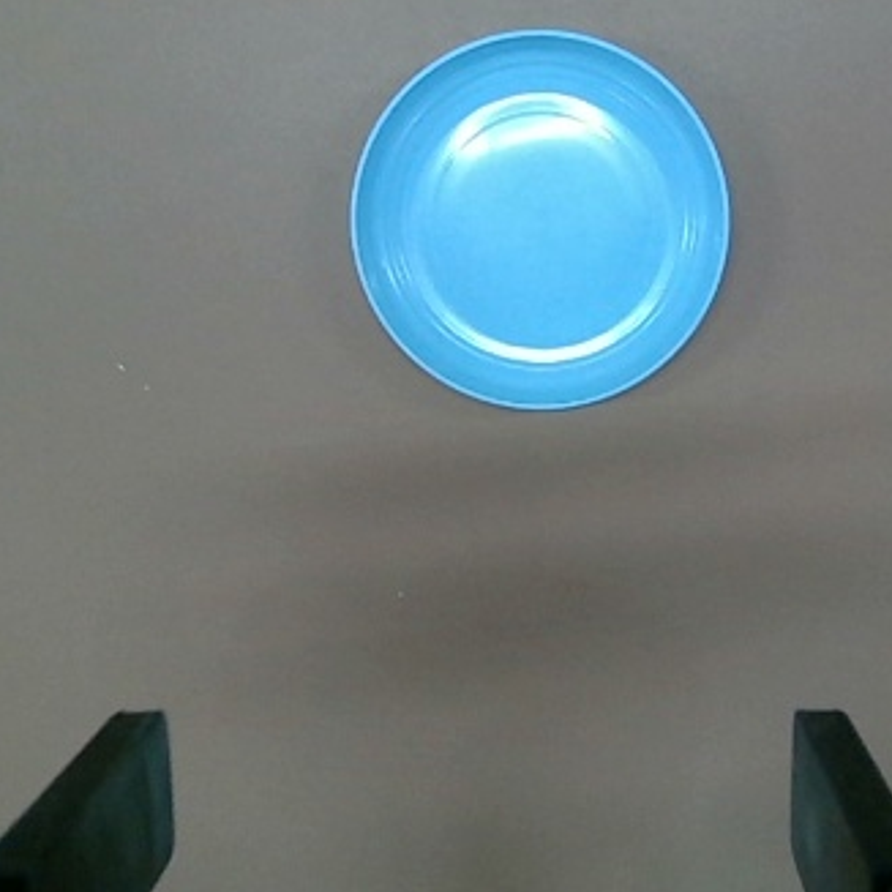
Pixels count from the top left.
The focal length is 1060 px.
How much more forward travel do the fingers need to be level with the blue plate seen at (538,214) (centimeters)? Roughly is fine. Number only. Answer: 41
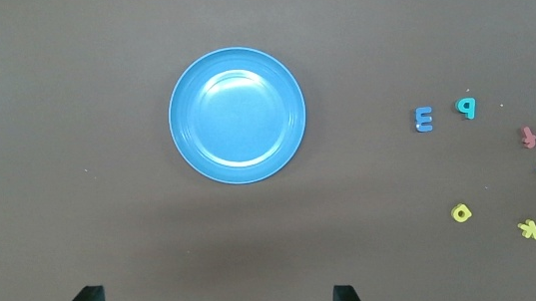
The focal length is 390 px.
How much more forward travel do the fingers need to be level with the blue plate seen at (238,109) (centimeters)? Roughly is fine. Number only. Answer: 42
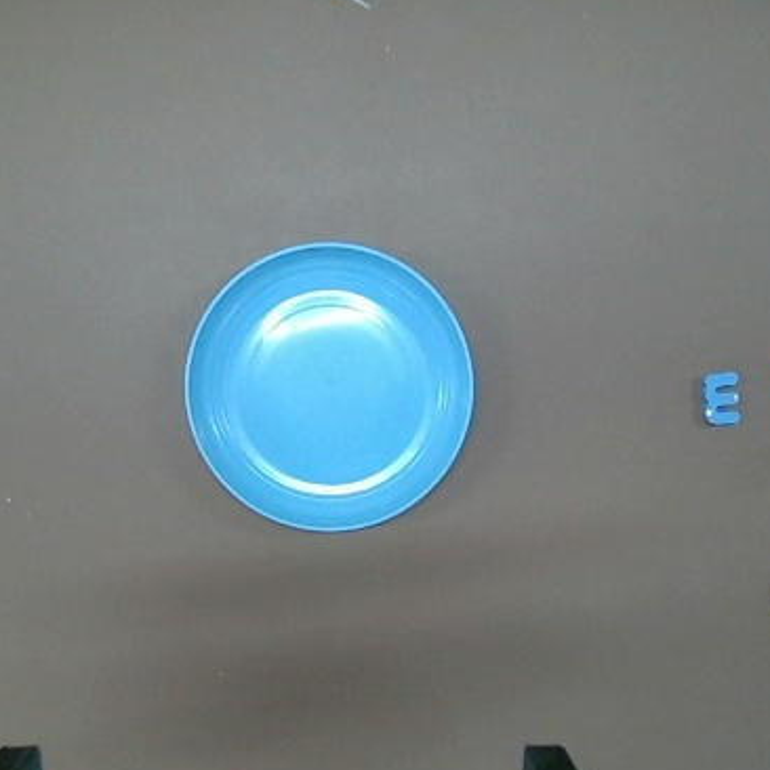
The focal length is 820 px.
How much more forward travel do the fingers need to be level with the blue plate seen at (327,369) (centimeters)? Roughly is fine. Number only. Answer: 42
